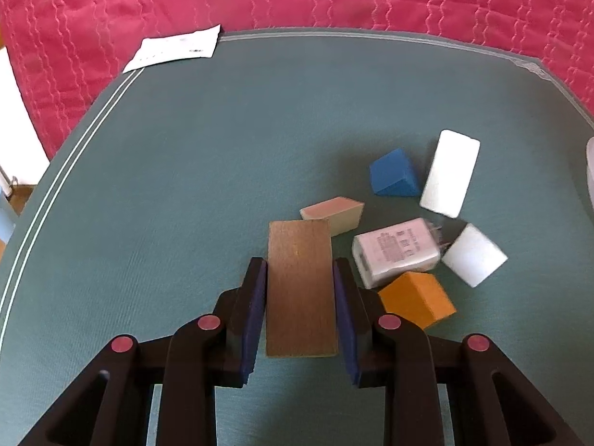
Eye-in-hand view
- Would a robot that believes the white wedge at [474, 254] is further left than the flat brown wooden block at [301, 288] in this view be mistaken?
- yes
- With the camera looking straight north, which compass direction, east or west, leads from the flat brown wooden block at [301, 288] toward the white wedge at [474, 254]?
- east
- If the white block at [450, 174] gets picked up only if it is not closer to the camera than the orange block at [417, 297], does the white block at [450, 174] get picked up?
- yes
- After the wrist spins the camera 180 degrees about its viewing axis, where does the blue wedge at [394, 174] appear, right or left?
- left
